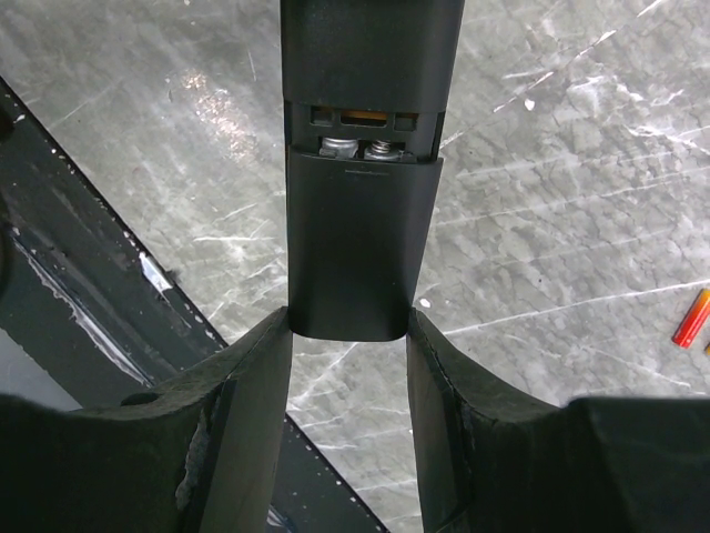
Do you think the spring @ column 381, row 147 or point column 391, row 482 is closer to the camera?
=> The spring @ column 381, row 147.
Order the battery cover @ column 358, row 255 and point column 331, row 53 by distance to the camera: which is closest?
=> Point column 331, row 53.
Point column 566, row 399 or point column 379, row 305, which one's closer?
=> Point column 379, row 305.
